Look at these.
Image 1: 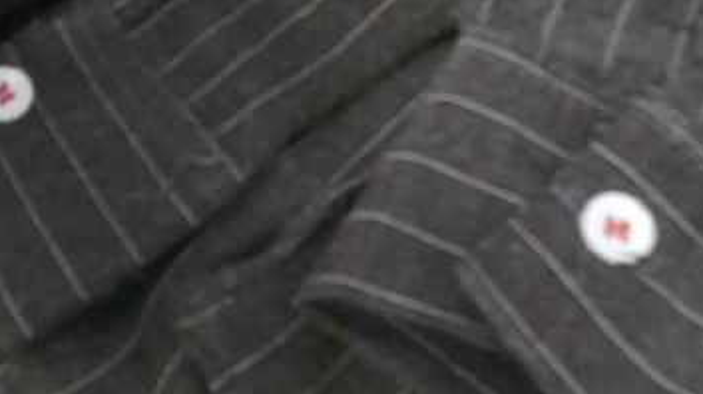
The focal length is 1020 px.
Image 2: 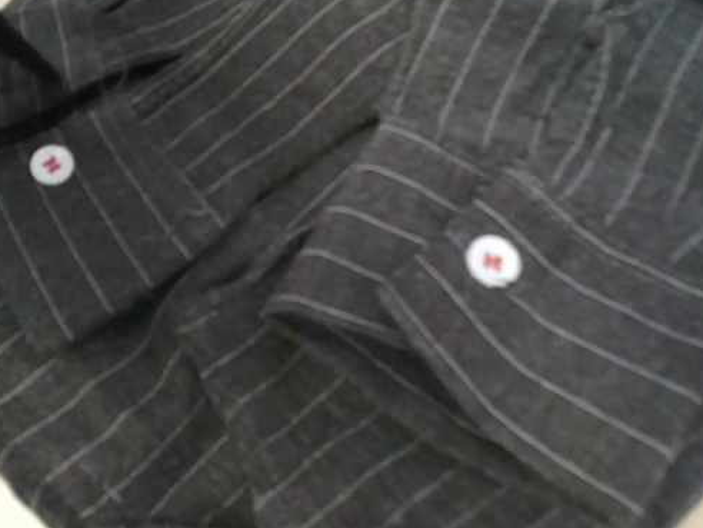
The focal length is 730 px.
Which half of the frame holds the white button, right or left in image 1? right
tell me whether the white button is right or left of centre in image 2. right
